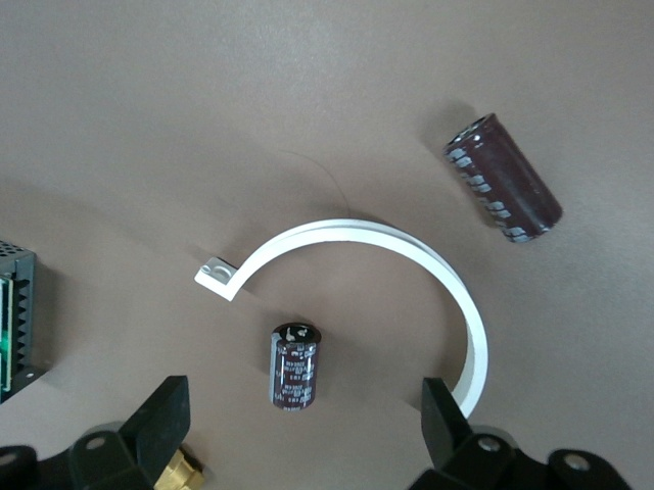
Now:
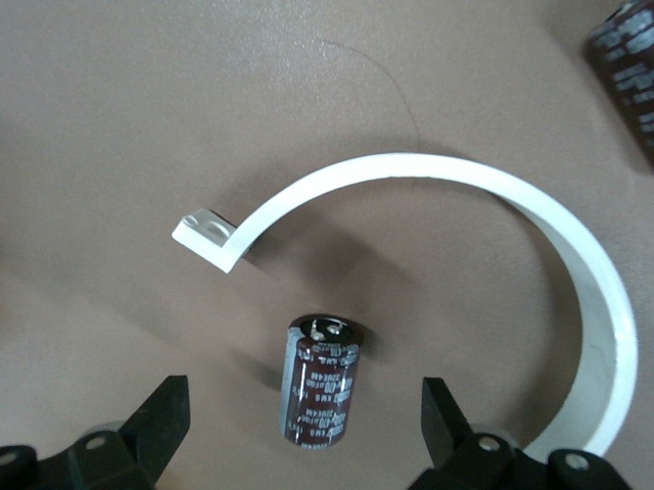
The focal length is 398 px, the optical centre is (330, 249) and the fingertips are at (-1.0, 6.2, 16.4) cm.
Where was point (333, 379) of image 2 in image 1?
[300, 365]
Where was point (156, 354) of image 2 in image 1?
[186, 352]
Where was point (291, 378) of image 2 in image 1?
[274, 365]
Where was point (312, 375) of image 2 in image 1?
[287, 363]
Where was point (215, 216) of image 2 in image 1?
[221, 262]
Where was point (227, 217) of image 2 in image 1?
[229, 261]
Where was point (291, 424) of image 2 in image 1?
[277, 395]
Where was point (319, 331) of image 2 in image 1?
[291, 334]
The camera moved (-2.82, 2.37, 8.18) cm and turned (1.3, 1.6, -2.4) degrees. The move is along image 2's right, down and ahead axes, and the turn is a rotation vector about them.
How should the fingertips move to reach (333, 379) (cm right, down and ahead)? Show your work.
Match in image 1: (300, 365)
Lens distortion: small
Without the rotation = (300, 365) rotated by (-1.3, -1.6, 2.4) degrees = (283, 374)
Parallax in x = 283 - 333 = -50 px
Pixels from centre = 283 - 330 = -47 px
Depth = (focal length * move right - pixels from centre * move ahead) / parallax = (398 * (-2.82) - (-47) * 8.18) / (-50) = (-1122.36 - (-384.46)) / (-50) = -737.9 / (-50) = 14.8 cm
Right of the camera = (x - centre x) * depth / focal length = (333 - 330) * 14.8 / 398 = 0.1 cm
Down from the camera = (y - centre y) * depth / focal length = (379 - 249) * 14.8 / 398 = 4.8 cm
Offset = (right, down, depth) - fingertips = (0.1, 4.8, 14.8) - (-1.0, 6.2, 16.4) = (1.1, -1.4, -1.6) cm
Would the fingertips close on that exact spot? maybe
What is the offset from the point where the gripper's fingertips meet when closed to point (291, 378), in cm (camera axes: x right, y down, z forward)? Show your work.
Match in image 1: (274, 365)
Lens distortion: small
Without the rotation = (274, 365) rotated by (-1.3, -1.6, 2.4) degrees = (257, 373)
Parallax in x = 257 - 291 = -34 px
Pixels from centre = 257 - 330 = -73 px
Depth = (focal length * move right - pixels from centre * move ahead) / parallax = (398 * (-2.82) - (-73) * 8.18) / (-34) = (-1122.36 - (-597.14)) / (-34) = -525.22 / (-34) = 15.4 cm
Right of the camera = (x - centre x) * depth / focal length = (291 - 330) * 15.4 / 398 = -1.5 cm
Down from the camera = (y - centre y) * depth / focal length = (378 - 249) * 15.4 / 398 = 5.0 cm
Offset = (right, down, depth) - fingertips = (-1.5, 5.0, 15.4) - (-1.0, 6.2, 16.4) = (-0.5, -1.2, -1.0) cm
Would the fingertips close on that exact spot? maybe
